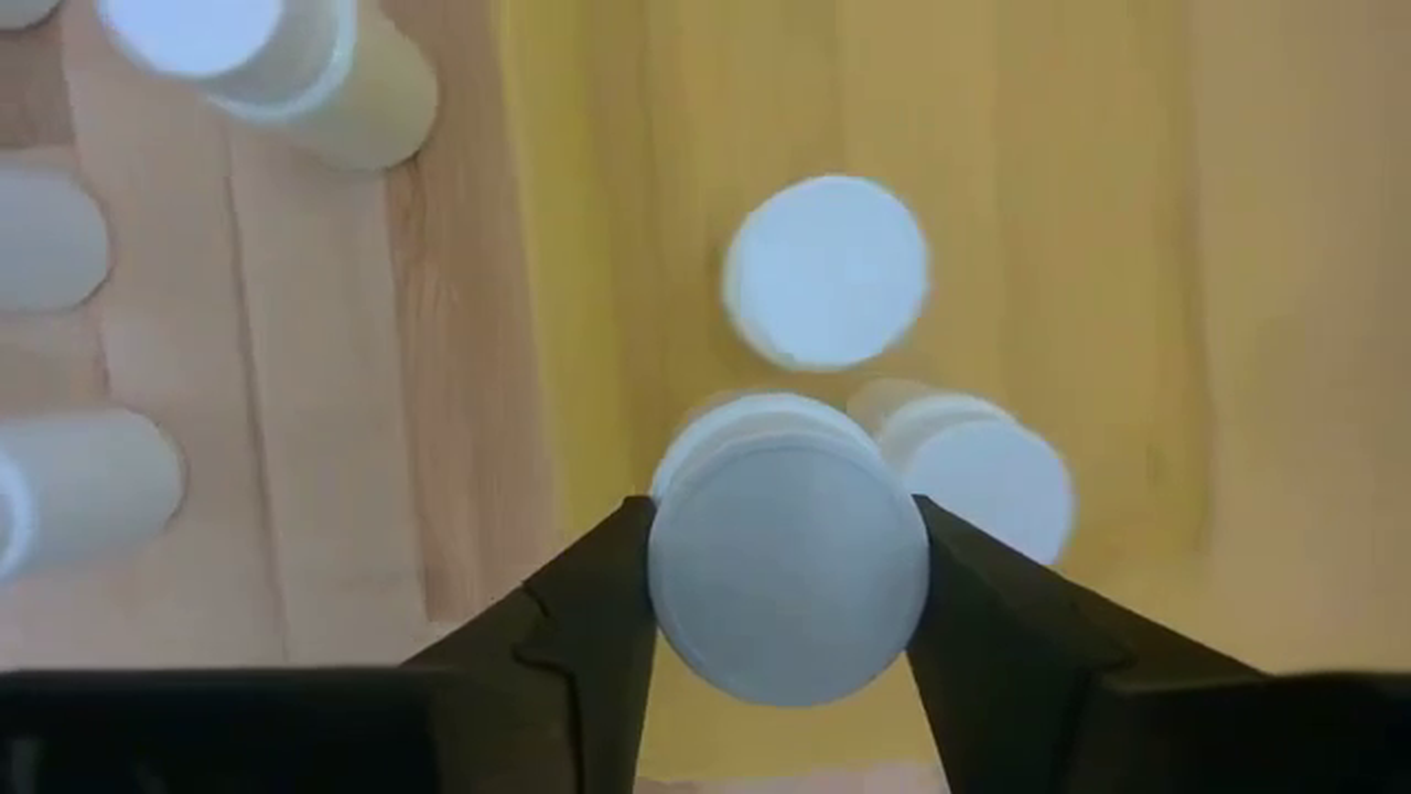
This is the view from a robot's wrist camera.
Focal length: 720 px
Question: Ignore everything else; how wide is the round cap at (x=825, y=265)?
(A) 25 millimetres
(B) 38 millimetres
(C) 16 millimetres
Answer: (B) 38 millimetres

